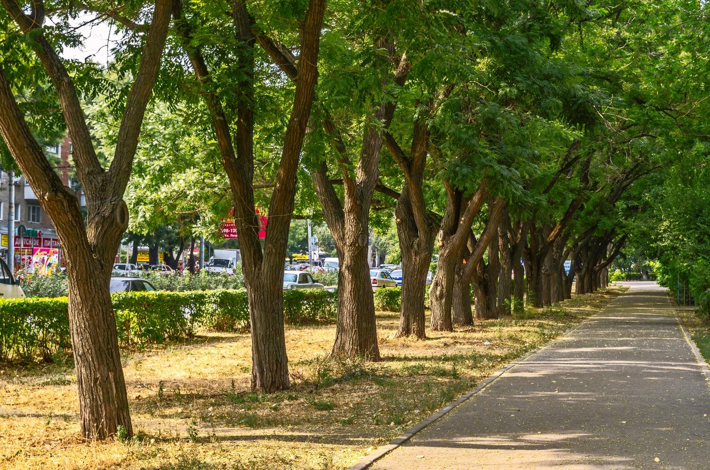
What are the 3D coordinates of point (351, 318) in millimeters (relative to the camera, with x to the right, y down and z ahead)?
(-57, 1454, 13312)

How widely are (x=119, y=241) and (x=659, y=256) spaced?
963 inches

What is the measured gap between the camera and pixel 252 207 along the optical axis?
32.6 ft

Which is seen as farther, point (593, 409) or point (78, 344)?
point (593, 409)

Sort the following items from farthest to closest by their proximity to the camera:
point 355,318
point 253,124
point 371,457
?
point 355,318 > point 253,124 > point 371,457

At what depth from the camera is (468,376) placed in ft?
38.9

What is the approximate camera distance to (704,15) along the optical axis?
16.3 m

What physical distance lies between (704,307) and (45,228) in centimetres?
4935

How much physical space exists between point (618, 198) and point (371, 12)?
28.5m

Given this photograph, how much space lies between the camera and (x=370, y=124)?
40.4 feet

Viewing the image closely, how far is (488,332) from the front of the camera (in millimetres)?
19906

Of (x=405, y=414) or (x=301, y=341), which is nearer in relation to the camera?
(x=405, y=414)

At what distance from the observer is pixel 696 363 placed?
44.5 feet

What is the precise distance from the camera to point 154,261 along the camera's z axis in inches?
2331

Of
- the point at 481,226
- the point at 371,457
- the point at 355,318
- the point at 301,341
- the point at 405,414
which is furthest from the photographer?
the point at 481,226

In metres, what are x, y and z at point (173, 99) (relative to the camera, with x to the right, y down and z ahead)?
(-2.41, -1.81, 10.13)

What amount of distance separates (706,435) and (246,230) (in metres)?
5.81

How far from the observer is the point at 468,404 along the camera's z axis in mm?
9359

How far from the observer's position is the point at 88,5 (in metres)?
9.52

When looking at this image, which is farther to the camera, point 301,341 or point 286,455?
point 301,341

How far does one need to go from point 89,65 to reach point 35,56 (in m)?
0.63

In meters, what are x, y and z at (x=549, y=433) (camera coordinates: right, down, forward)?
(1.94, 1.98, 7.64)

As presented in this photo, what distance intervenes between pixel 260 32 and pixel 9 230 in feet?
70.8
